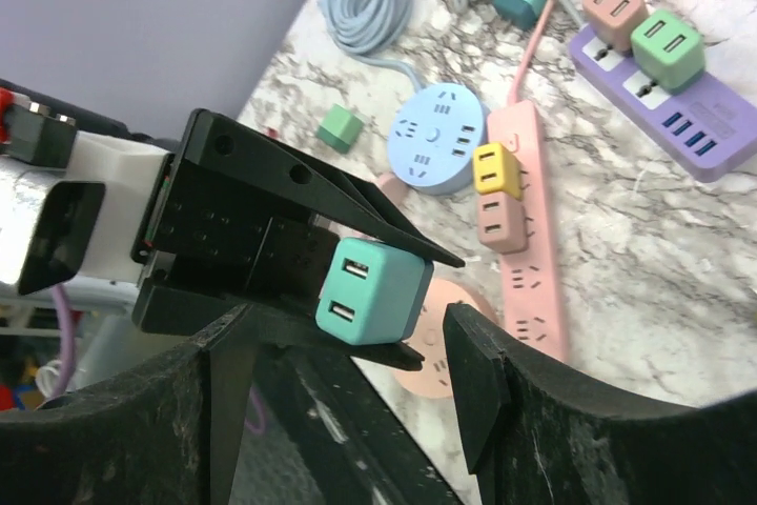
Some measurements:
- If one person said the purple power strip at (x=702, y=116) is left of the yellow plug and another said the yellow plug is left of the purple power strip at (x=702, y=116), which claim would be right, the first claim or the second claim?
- The second claim.
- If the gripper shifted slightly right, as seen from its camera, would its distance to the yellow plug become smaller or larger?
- Smaller.
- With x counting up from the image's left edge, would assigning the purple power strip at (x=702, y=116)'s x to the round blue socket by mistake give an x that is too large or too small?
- Too large.
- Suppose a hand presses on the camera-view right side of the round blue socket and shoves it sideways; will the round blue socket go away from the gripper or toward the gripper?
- Toward the gripper.
